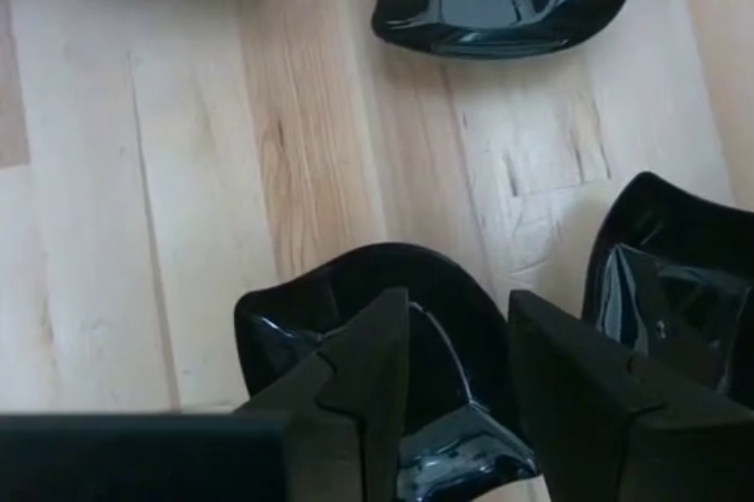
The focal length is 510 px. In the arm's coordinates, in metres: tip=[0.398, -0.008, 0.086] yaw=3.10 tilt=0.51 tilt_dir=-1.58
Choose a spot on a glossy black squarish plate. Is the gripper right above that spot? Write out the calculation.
Glossy black squarish plate: pixel (729, 289)
Spot straight below the gripper: (444, 306)
Gap right in the image ~ 0.100 m
Gap up in the image ~ 0.006 m
Image right, in the arm's axes = (cos(yaw), sin(yaw)) = (cos(3.10), sin(3.10)) = (-0.999, 0.042)
Image up, in the arm's axes = (-sin(yaw), cos(yaw)) = (-0.042, -0.999)
Move = gap right * image right + gap up * image up = 0.100 * (-0.999, 0.042) + 0.006 * (-0.042, -0.999) = (-0.100, -0.002) m
New position = tip + move = (0.398, -0.008) + (-0.100, -0.002) = (0.298, -0.010) m
Length of the move = sqrt((-0.100)**2 + (-0.002)**2) = 0.100 m
Lined up (within 0.02 m)? 0.100 >= 0.02, so no
